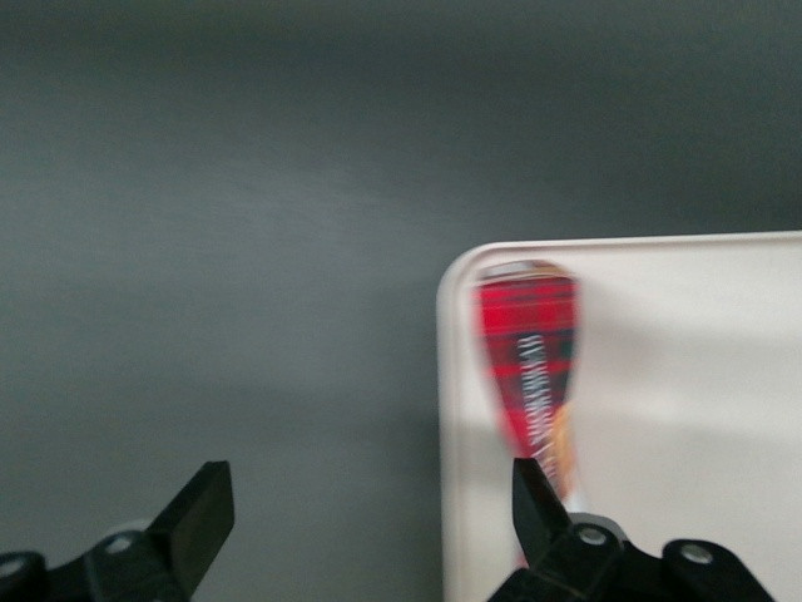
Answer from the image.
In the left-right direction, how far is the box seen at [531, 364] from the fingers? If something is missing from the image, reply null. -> right by 7.2 centimetres
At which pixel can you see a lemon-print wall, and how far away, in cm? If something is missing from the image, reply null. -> null
